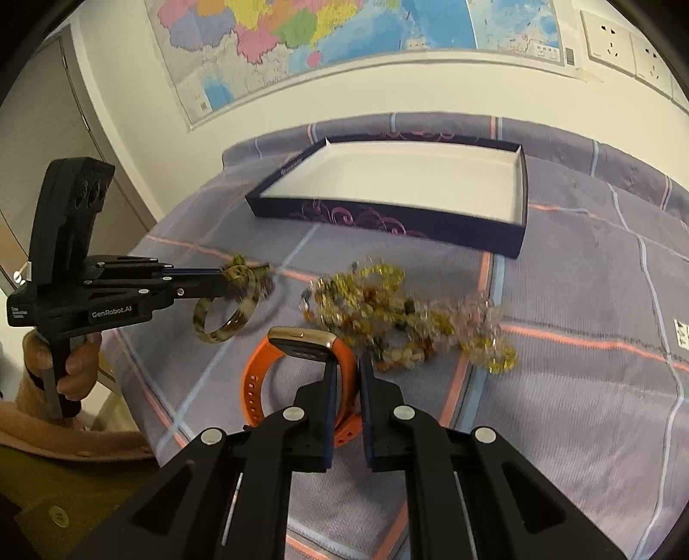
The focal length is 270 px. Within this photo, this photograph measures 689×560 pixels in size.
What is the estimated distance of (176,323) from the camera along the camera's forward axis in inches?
8.66

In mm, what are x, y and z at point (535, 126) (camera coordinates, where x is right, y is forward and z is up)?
(278, 248, 251)

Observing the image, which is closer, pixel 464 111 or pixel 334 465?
pixel 334 465

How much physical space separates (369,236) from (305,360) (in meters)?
0.122

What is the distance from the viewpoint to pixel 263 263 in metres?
0.227

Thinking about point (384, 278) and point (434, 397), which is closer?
point (434, 397)

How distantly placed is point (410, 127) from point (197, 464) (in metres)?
0.461

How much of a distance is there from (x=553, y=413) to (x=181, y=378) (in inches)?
9.96

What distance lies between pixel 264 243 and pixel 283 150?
0.355m

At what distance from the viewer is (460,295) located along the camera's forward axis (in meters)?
0.163

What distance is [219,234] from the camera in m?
0.308

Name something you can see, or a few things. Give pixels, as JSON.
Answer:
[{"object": "map", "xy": [327, 38]}, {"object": "bangle", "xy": [224, 318]}, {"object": "small white label", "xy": [680, 331]}]

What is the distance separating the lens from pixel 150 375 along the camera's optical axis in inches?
7.27

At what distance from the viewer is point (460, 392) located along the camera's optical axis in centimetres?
12.4

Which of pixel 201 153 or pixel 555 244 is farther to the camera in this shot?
pixel 201 153

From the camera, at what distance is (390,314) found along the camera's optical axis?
0.163m

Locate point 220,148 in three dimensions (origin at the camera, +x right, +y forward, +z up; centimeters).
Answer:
(-36.2, 61.4, 43.2)

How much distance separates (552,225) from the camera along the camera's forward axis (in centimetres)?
17.8
